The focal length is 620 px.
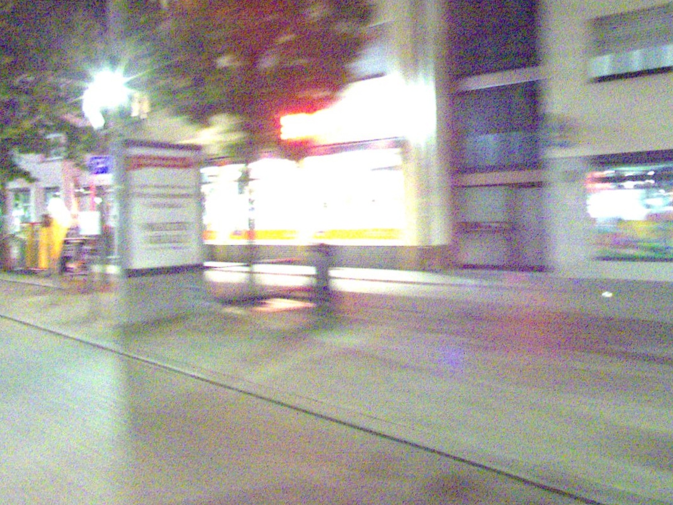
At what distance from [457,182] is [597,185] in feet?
12.8

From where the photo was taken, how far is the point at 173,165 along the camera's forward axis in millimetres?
9657

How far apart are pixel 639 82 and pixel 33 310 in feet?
39.7

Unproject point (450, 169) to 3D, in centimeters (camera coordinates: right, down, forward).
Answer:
(296, -209, 1563)

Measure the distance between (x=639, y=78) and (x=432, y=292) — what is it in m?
5.94

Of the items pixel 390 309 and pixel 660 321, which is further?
pixel 390 309

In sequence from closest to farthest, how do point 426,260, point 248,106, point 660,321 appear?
point 660,321 → point 248,106 → point 426,260

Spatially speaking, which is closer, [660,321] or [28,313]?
[660,321]

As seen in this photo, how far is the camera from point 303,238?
60.1 feet

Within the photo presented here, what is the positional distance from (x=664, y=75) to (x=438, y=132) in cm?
564

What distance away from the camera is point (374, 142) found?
1614cm

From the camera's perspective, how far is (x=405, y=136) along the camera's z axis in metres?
15.5

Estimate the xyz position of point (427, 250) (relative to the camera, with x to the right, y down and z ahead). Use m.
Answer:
(2.30, -0.06, 15.39)

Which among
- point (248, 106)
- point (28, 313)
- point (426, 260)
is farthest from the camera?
point (426, 260)

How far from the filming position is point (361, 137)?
54.6 ft

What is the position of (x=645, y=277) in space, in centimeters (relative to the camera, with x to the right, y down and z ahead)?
(629, 51, 1192)

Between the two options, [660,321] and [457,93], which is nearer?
[660,321]

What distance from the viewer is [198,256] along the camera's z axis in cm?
994

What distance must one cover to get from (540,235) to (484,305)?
200 inches

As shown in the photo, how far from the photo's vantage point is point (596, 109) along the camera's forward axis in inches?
484

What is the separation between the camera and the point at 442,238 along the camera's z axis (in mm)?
15640

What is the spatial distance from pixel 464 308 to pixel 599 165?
16.5 feet

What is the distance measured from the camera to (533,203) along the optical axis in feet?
47.1
